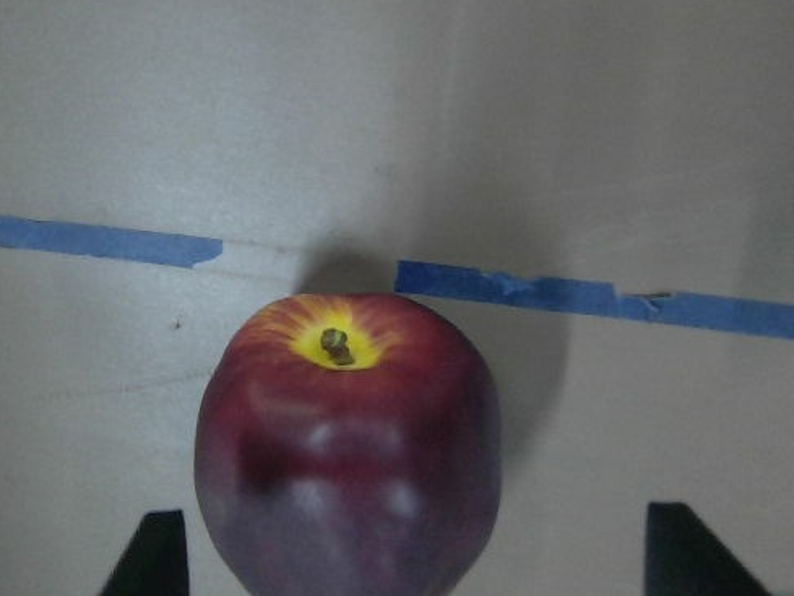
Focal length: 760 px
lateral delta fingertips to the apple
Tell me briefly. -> Should be 14mm left.
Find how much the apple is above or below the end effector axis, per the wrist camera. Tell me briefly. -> It's 17mm up.
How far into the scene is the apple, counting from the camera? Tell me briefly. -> Estimated at 157mm.
